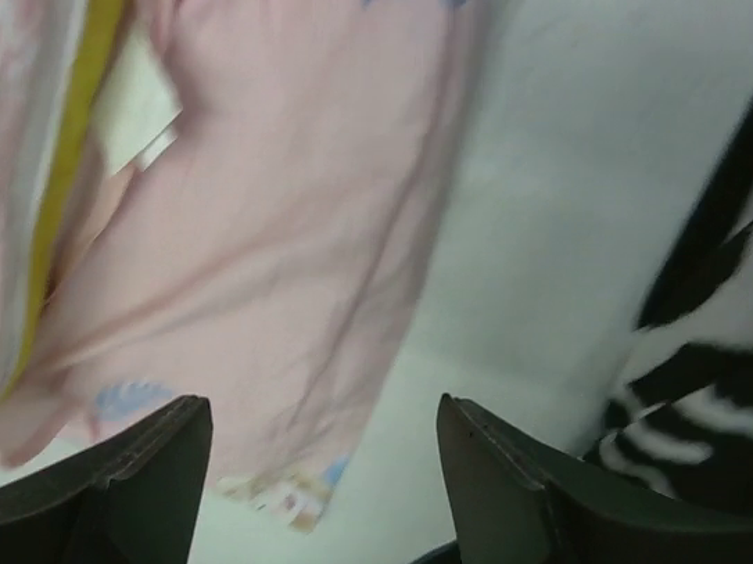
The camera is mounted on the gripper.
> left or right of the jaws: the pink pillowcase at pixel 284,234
Left
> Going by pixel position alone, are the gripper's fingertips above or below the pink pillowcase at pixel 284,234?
Below
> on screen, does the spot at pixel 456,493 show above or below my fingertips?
Below
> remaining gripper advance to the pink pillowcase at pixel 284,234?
Roughly 14.5 cm
